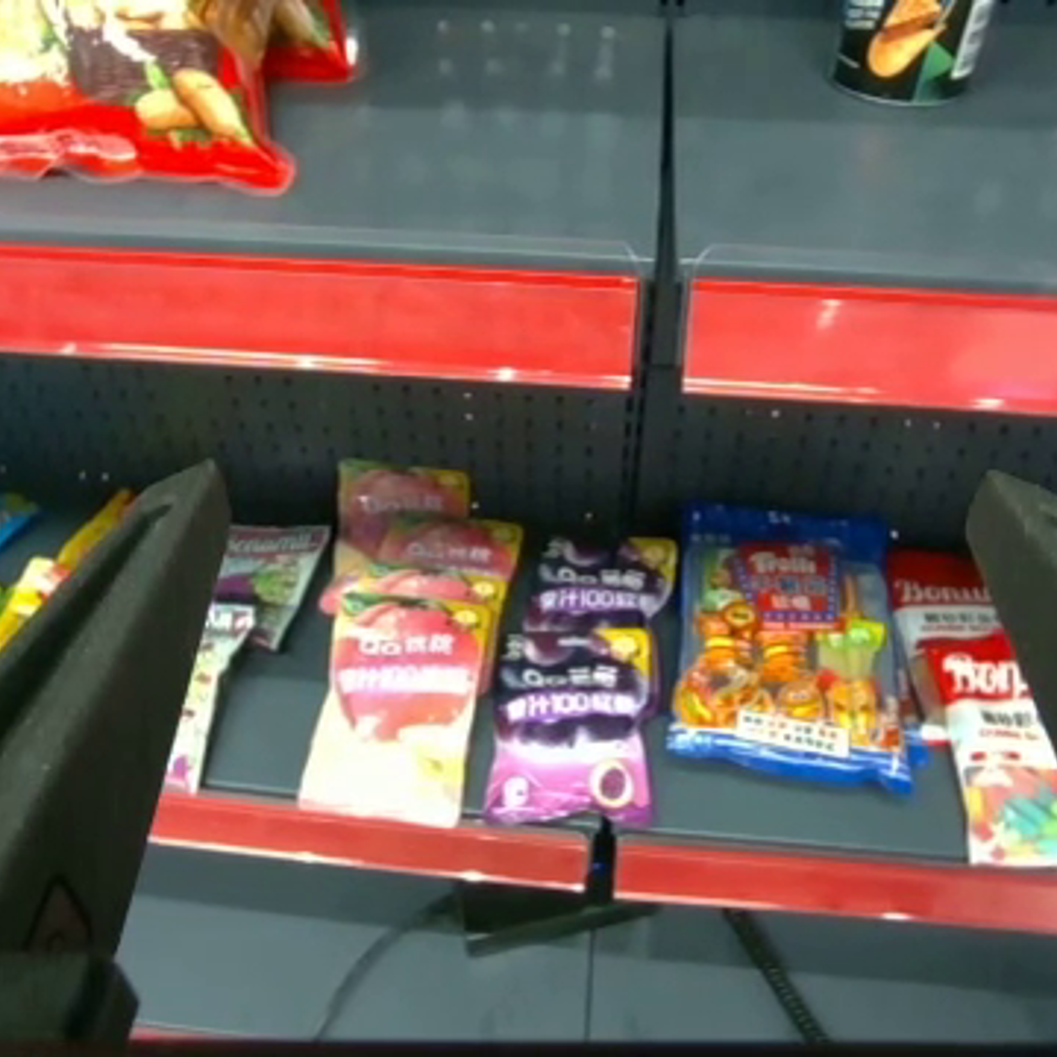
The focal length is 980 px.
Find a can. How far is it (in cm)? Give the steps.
Pixel: (929, 45)
Edge pixels: (838, 52), (976, 52)
Size in the image = 976 − 838 = 138 px
True size ≈ 6.0 cm
Distance = focal length × true size / size in the image = 980 × 6.0 / 138 = 42.6 cm
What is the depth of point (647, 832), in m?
0.625
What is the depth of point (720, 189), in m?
0.387
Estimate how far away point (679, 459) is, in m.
0.775
